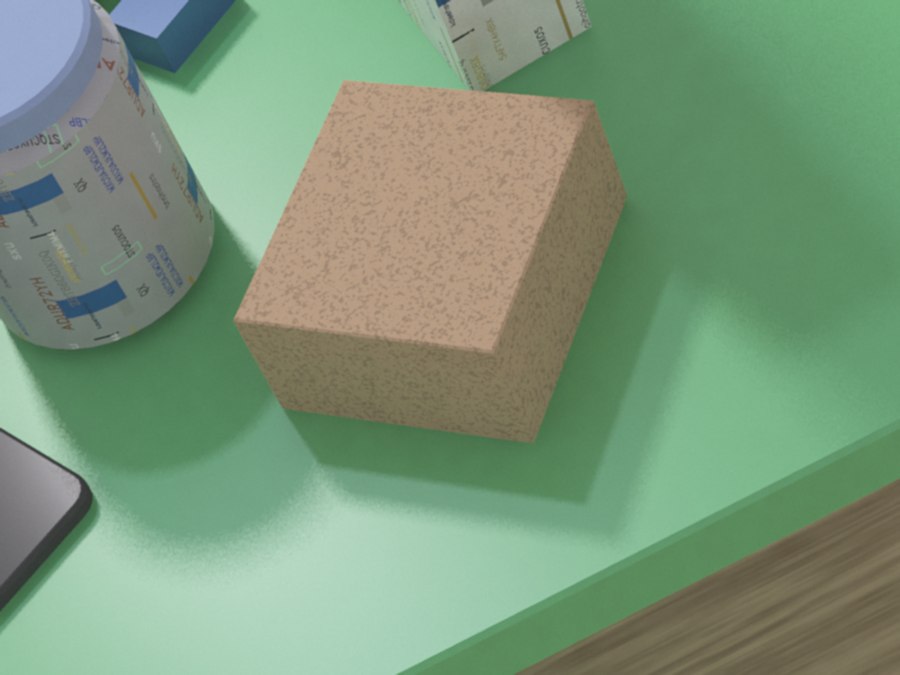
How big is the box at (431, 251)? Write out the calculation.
True size ≈ 12.1 cm
Edges: (369, 419), (492, 92)
Size in pixels = sqrt((492 - 369)^2 + (419 - 92)^2) = 349 px
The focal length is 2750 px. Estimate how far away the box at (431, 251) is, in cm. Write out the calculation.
Depth = focal length * true size / size in pixels = 2750 * 12.1 / 349 = 95.3 cm
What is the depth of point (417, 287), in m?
0.910
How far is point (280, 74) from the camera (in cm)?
106.5
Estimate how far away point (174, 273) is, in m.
0.993
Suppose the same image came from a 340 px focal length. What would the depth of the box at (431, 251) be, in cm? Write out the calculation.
Depth = focal length * true size / size in pixels = 340 * 12.1 / 349 = 11.8 cm
